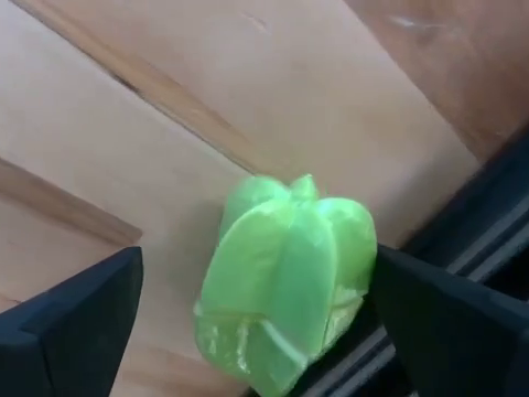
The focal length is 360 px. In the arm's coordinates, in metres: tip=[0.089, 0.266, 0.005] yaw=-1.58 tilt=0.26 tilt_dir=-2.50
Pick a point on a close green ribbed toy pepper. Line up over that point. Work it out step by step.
Close green ribbed toy pepper: at (291, 280)
Where the gripper would land: (257, 260)
Error right in the picture ≈ 0.005 m
Error up in the picture ≈ 0.006 m, after correcting for the viewing angle (in raw pixels, the point is below the landing spot)
Picture right, in the arm's axes = (cos(yaw), sin(yaw)) = (cos(-1.58), sin(-1.58)) = (-0.009, -1.000)
Picture up, in the arm's axes = (-sin(yaw), cos(yaw)) = (1.000, -0.009)
Move = error right * picture right + error up * picture up = 0.005 * (-0.009, -1.000) + 0.006 * (1.000, -0.009) = (0.006, -0.005) m
Goal = tip + move = (0.089, 0.266) + (0.006, -0.005) = (0.095, 0.261) m
Length of the move = sqrt(0.006^2 + (-0.005)^2) = 0.008 m
Lined up before the move (within 0.02 m)? 0.008 < 0.02, so yes
